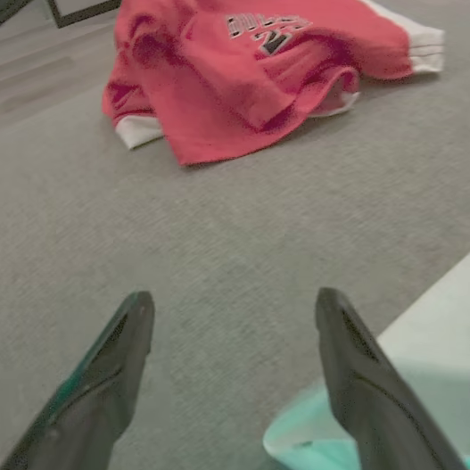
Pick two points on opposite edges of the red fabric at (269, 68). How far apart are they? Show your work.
Physical span ~ 15.3 cm
Endpoints: (115, 34), (356, 88)
Span in the image = sqrt((356 - 115)**2 + (88 - 34)**2) = 247 px
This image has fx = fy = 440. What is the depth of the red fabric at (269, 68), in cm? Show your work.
Distance from the camera = focal length * physical span / span in the image = 440 * 15.3 / 247 = 27.3 cm
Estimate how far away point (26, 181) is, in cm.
32.9
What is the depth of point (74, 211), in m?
0.284
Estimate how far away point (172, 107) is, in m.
0.269
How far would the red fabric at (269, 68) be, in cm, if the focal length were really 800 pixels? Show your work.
Distance from the camera = focal length * physical span / span in the image = 800 * 15.3 / 247 = 49.6 cm
